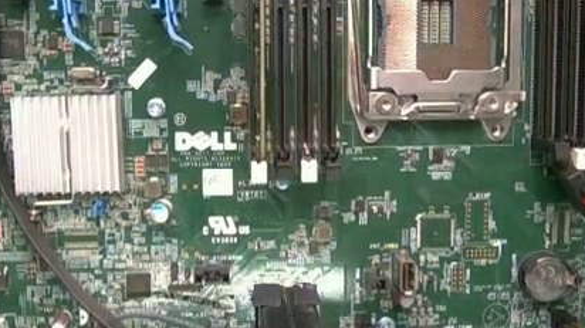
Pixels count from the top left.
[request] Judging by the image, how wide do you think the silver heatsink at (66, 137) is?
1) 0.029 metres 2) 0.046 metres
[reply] 2) 0.046 metres
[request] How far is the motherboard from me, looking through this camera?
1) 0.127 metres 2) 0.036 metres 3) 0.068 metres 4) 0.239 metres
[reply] 4) 0.239 metres
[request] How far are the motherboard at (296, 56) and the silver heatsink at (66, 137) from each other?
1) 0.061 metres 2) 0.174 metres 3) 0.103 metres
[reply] 3) 0.103 metres
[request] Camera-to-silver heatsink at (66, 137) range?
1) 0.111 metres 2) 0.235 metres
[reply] 2) 0.235 metres
